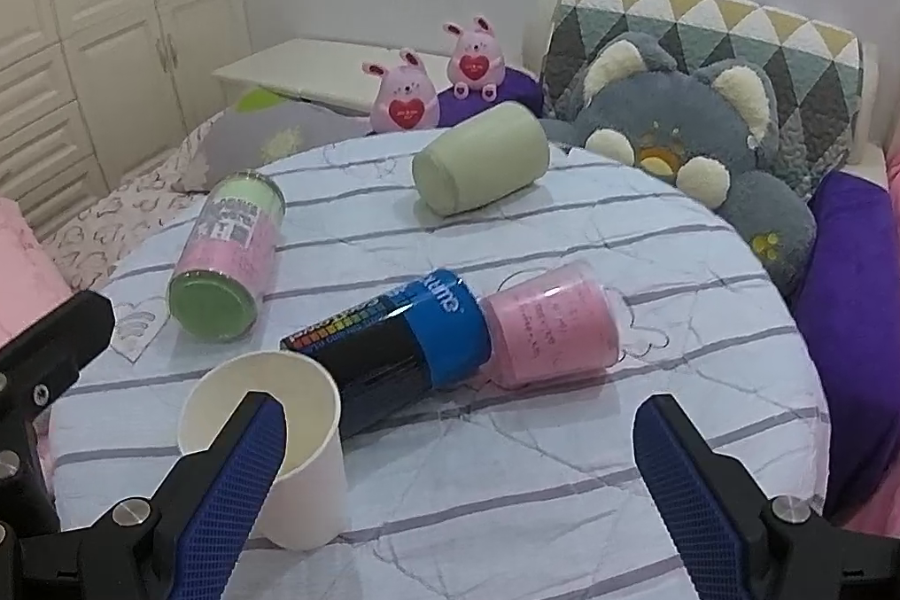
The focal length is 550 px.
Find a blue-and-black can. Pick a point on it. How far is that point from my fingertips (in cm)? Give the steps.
Where the fingertips would meet: pixel (462, 410), depth ~ 12.9 cm
Blue-and-black can: pixel (420, 338), depth ~ 28.3 cm
Ahead = object depth - fingertip depth = 28.3 - 12.9 = 15.4 cm
Right of the fingertips ~ -2.1 cm
Down from the fingertips ~ 0.5 cm
Distance = sqrt(ahead**2 + right**2 + down**2) = sqrt(15.4**2 + (-2.1)**2 + 0.5**2) = 15.6 cm
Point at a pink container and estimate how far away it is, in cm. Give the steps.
Location: (553, 326)
Opposite edges: (490, 335), (612, 314)
Size in the image = sqrt((612 - 490)**2 + (335 - 314)**2) = 124 px
Actual size ~ 6.8 cm
Distance = focal length * actual size / size in the image = 550 * 6.8 / 124 = 30.2 cm
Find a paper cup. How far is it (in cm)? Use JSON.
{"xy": [306, 506], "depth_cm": 20.6}
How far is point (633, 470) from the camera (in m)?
0.265
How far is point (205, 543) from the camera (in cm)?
7.3
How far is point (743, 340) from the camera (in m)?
0.333
